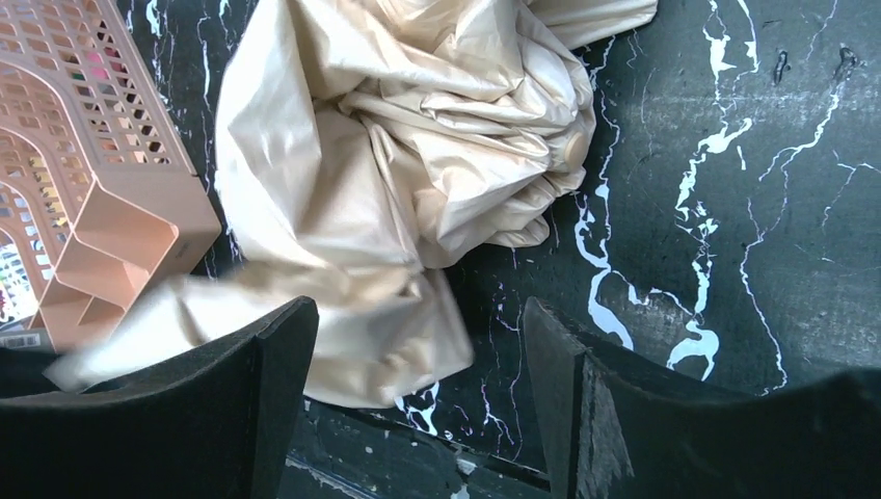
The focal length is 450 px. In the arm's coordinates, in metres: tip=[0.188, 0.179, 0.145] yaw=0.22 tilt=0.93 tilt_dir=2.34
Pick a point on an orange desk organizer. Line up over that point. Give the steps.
Orange desk organizer: at (108, 218)
Where the gripper would land: (559, 261)
Gap right in the image ≈ -0.402 m
Gap up in the image ≈ 0.019 m
Image right, in the arm's axes = (cos(yaw), sin(yaw)) = (cos(0.22), sin(0.22)) = (0.976, 0.218)
Image up, in the arm's axes = (-sin(yaw), cos(yaw)) = (-0.218, 0.976)
Move = gap right * image right + gap up * image up = -0.402 * (0.976, 0.218) + 0.019 * (-0.218, 0.976) = (-0.396, -0.069) m
Target = tip + move = (0.188, 0.179) + (-0.396, -0.069) = (-0.208, 0.110) m
Distance to move = sqrt((-0.396)^2 + (-0.069)^2) = 0.402 m
Lined up before the move (within 0.02 m)? 0.402 >= 0.02, so no
